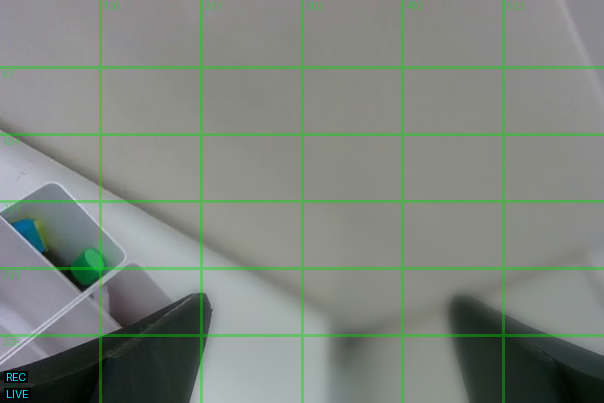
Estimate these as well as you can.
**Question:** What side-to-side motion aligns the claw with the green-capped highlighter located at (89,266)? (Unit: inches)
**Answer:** left: 8.7 inches

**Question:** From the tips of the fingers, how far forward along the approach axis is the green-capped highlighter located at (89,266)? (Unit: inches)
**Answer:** 5.8 inches

